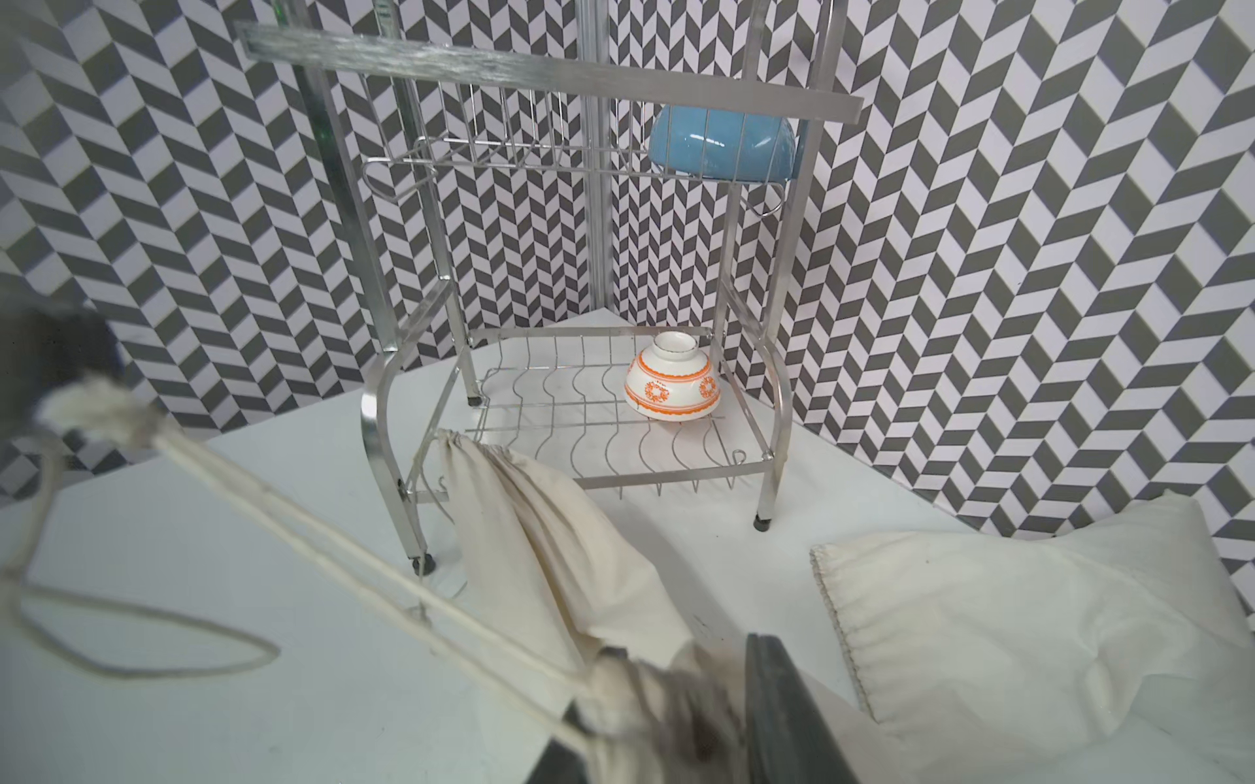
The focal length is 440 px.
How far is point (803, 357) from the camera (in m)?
0.563
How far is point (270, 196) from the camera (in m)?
0.487
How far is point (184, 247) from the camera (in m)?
0.466
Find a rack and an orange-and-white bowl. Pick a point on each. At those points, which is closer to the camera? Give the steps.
Rack: pixel (525, 112), depth ~ 62.8 cm
Orange-and-white bowl: pixel (673, 385), depth ~ 47.2 cm
Depths: 47.2 < 62.8
Closer: orange-and-white bowl
